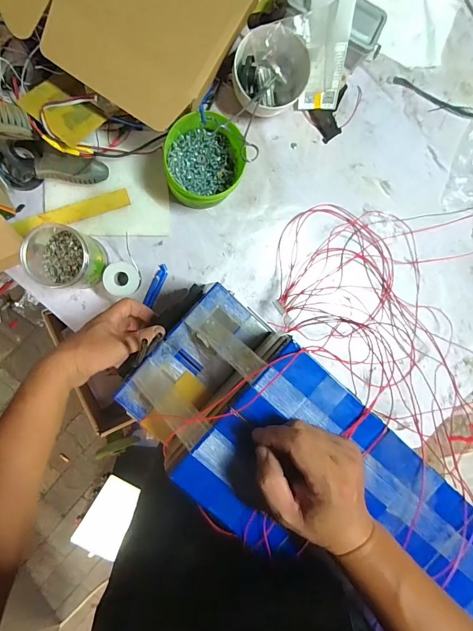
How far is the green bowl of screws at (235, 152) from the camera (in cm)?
51.1
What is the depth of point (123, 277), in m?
0.509
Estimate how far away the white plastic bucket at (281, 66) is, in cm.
52.2
